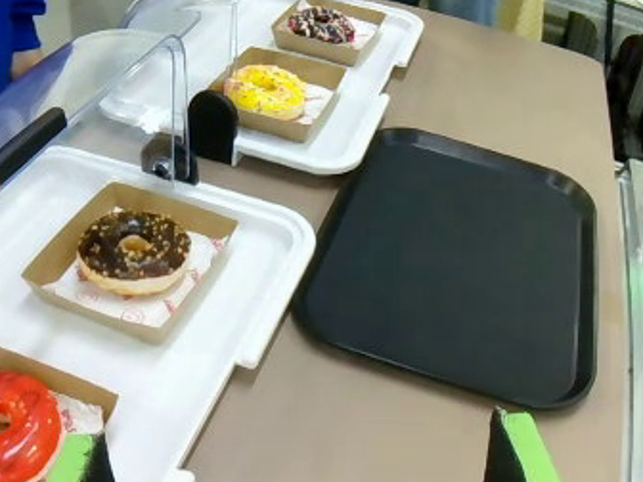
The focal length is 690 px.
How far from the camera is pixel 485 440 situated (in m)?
0.501

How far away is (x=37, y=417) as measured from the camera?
0.415 metres

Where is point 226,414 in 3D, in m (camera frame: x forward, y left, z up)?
(0.490, 0.067, -0.126)

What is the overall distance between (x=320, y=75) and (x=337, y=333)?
0.412 m

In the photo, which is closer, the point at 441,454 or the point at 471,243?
the point at 441,454

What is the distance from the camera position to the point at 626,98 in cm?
218.7

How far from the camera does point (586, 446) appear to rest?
505 millimetres

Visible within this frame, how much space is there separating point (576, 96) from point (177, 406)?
2.438 feet

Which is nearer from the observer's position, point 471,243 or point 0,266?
point 0,266

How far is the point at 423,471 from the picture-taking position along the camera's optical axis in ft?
1.554

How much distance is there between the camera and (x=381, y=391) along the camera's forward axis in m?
0.523

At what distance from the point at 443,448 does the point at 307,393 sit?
11.0cm

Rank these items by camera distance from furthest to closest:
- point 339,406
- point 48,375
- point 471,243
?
point 471,243 → point 339,406 → point 48,375

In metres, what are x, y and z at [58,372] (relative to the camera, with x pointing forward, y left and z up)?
(0.448, 0.180, -0.091)

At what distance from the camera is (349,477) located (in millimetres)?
464

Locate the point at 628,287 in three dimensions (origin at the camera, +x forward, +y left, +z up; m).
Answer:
(0.857, -0.407, -0.062)

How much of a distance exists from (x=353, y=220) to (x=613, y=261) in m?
0.277

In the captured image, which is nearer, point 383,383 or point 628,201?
point 383,383

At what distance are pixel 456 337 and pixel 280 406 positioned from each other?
0.167 metres

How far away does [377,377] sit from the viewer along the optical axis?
0.533 metres

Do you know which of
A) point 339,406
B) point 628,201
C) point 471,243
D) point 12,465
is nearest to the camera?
point 12,465

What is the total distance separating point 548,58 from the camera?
1038 mm

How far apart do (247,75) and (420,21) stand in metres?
0.340
